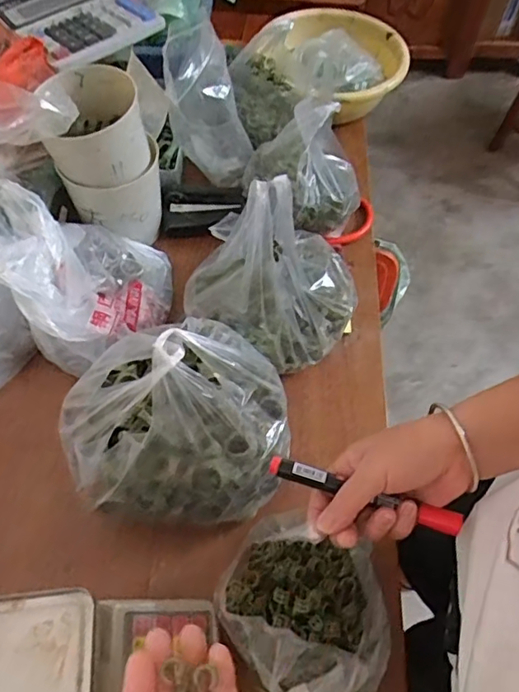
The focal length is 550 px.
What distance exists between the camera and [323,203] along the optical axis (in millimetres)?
669

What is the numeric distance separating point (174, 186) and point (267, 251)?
26.1cm

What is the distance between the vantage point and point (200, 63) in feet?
1.982

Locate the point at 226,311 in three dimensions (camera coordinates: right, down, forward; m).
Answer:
(-0.034, -0.035, 0.566)

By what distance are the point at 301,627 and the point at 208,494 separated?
0.134 metres

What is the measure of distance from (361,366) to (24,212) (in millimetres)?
408

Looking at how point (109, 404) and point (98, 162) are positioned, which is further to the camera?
point (98, 162)

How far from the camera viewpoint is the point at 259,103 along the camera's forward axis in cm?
73.1

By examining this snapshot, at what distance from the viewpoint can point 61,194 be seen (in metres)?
0.680

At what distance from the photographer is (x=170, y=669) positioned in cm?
32.0

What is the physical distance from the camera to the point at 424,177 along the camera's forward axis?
71.69 inches

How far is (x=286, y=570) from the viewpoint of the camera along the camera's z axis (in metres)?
0.479

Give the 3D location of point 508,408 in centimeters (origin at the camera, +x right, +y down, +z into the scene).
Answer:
(17.0, 4.3, 37.8)

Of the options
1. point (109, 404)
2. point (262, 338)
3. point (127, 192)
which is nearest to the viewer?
point (109, 404)

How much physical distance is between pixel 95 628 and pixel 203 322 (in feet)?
0.923

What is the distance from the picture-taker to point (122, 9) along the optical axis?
701 mm

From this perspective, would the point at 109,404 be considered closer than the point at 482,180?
Yes

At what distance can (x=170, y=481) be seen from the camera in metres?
0.462

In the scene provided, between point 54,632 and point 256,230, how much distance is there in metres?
0.358

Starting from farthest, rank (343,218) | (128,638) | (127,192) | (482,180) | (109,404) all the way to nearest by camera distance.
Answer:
(482,180), (343,218), (127,192), (109,404), (128,638)

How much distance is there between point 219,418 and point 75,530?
19.9cm

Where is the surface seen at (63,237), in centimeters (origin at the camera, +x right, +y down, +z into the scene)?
(-21.5, -11.9, 60.7)

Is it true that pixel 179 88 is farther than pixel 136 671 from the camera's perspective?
Yes
